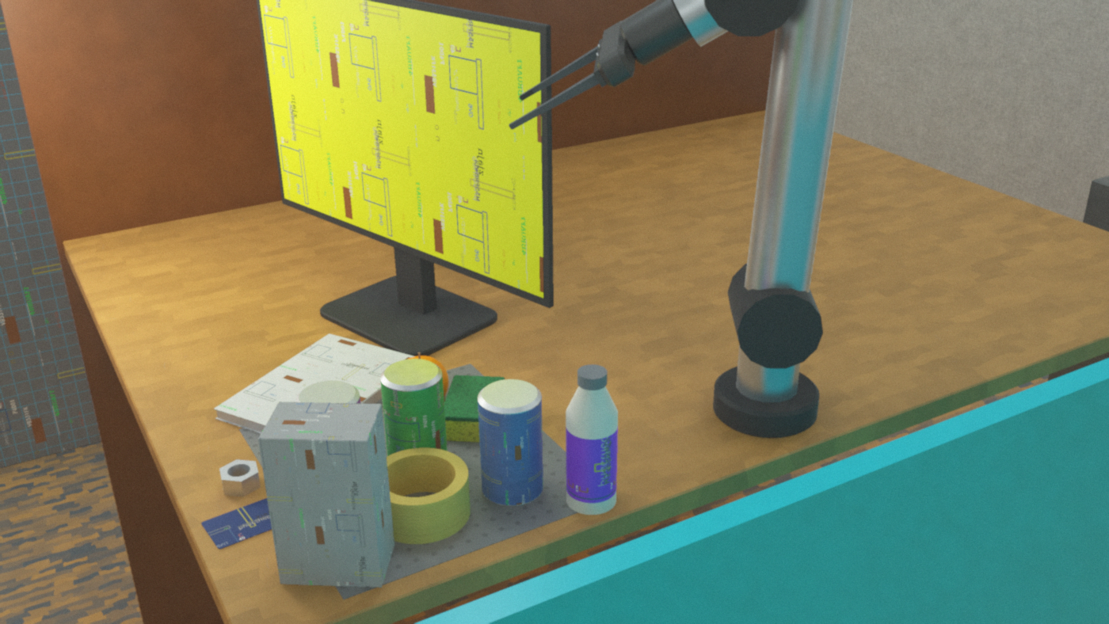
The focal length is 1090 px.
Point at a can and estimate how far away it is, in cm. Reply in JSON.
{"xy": [511, 442], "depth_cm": 111.2}
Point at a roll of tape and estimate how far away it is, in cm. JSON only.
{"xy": [431, 510], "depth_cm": 108.4}
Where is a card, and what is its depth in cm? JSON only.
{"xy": [238, 524], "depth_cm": 112.9}
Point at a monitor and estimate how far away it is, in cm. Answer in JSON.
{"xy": [417, 153], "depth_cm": 141.3}
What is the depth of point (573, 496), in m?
1.14
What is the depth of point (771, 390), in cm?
126.6
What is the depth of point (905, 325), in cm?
152.3
